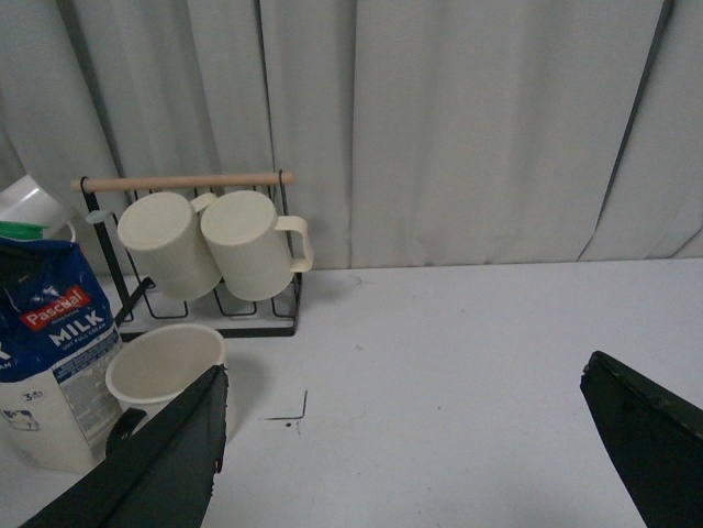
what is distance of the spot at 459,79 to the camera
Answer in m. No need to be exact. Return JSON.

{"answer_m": 0.47}

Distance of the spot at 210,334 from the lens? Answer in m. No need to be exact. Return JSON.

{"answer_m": 0.37}

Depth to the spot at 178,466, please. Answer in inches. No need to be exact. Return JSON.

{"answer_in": 3}

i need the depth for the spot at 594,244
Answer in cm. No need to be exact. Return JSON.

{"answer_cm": 61}

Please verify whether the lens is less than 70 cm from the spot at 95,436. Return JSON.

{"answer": true}

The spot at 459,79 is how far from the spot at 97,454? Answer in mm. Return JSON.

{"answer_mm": 504}

